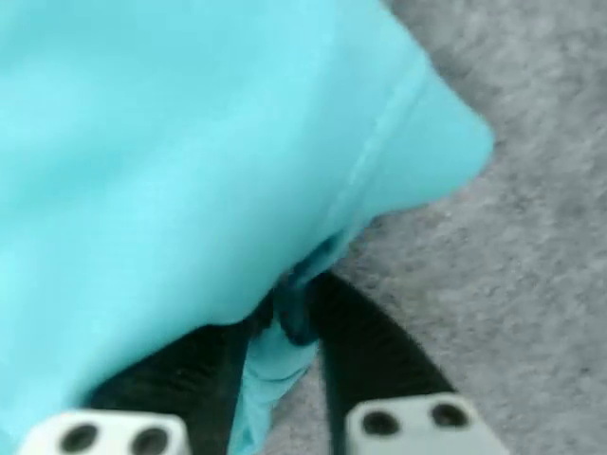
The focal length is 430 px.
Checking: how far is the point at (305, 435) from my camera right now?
16 cm.
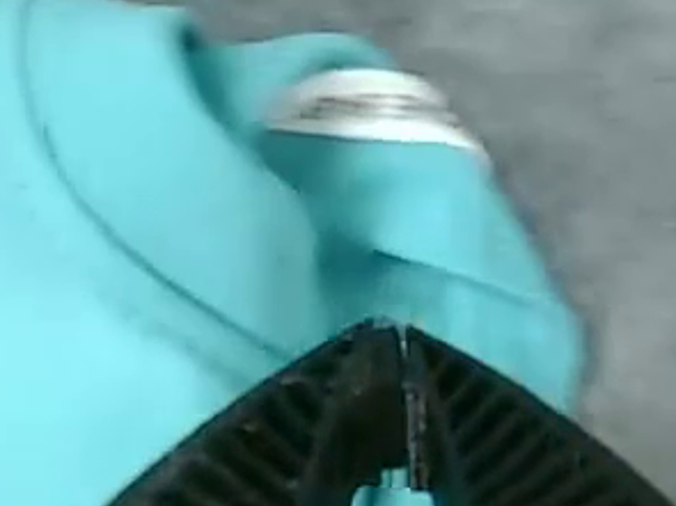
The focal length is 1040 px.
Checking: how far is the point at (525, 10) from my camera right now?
15 cm.
